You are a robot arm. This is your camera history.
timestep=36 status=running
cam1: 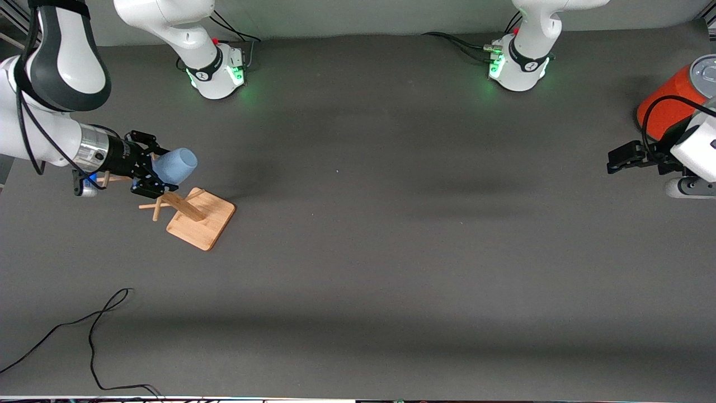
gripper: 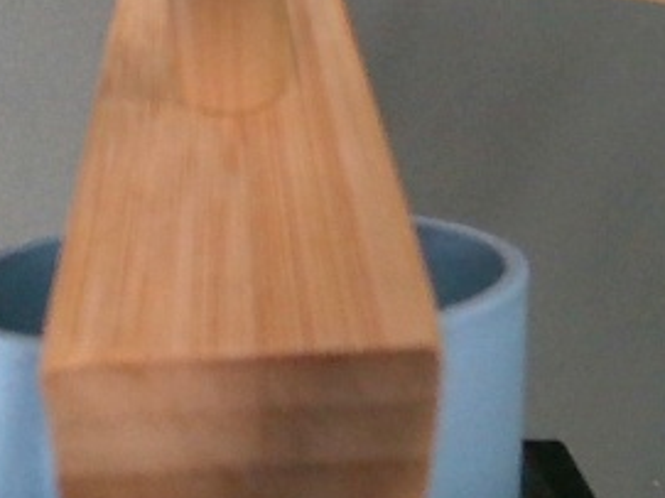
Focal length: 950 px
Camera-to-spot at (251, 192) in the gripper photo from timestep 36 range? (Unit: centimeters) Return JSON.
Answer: {"estimate_cm": 7.8}
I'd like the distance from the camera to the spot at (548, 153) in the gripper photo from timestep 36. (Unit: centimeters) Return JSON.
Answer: {"estimate_cm": 46.3}
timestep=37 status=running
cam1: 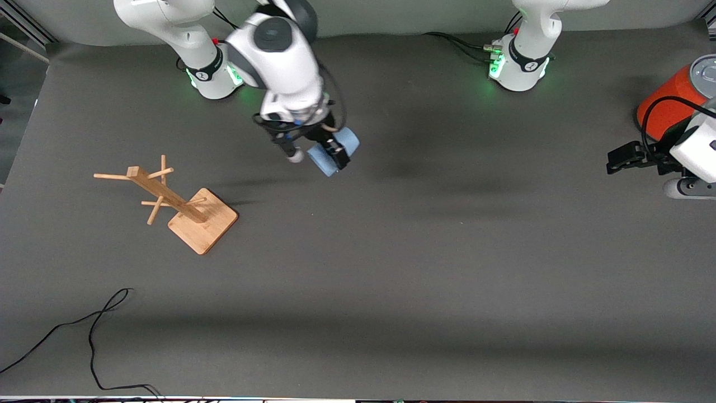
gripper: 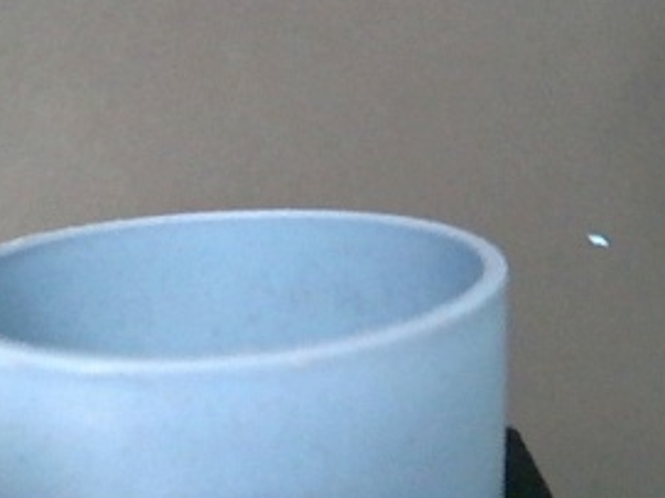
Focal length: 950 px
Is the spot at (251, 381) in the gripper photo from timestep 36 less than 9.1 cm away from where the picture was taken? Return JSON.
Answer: {"estimate": true}
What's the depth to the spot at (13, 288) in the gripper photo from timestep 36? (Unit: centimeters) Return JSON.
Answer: {"estimate_cm": 12.9}
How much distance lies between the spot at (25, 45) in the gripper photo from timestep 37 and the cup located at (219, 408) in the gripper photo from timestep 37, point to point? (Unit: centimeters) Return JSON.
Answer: {"estimate_cm": 35.4}
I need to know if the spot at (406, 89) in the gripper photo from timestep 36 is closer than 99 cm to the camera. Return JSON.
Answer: {"estimate": true}
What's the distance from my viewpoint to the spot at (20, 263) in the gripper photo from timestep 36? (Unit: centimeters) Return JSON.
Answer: {"estimate_cm": 13.0}
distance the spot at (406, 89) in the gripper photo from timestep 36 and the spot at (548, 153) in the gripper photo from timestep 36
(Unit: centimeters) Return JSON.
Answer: {"estimate_cm": 8.1}
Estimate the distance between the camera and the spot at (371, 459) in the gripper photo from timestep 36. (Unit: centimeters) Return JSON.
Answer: {"estimate_cm": 7.2}
